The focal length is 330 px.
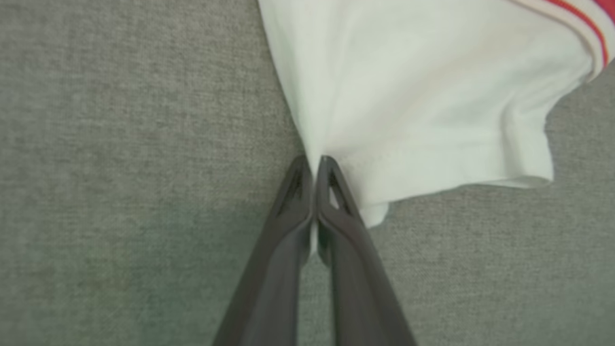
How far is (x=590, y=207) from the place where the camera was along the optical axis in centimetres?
14.4

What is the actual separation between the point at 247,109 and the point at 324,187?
0.032 metres

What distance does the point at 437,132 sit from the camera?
110mm

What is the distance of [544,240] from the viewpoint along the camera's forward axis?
0.136 meters

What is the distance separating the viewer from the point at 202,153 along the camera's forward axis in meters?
0.093

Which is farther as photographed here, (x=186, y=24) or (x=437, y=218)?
(x=437, y=218)

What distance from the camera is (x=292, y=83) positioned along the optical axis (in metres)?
0.099

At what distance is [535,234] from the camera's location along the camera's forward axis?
0.135 m

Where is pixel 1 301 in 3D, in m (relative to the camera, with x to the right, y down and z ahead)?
(-0.075, 0.032, 0.080)

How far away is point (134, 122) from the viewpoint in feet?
0.287

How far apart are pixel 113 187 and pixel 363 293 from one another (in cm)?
6.8

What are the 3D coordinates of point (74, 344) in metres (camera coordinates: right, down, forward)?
(-0.060, 0.044, 0.086)

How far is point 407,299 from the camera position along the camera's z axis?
118 mm

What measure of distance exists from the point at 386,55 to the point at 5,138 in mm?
109

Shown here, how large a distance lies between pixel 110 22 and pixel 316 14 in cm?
5.8

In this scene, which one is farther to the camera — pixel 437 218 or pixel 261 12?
pixel 437 218

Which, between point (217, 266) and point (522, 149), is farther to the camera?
point (522, 149)

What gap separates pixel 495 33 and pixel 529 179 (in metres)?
0.055

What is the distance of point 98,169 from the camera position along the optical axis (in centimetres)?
8.5

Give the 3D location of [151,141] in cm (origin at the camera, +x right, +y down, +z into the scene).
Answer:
(-4.2, -0.9, 8.9)

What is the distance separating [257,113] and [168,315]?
0.062 metres
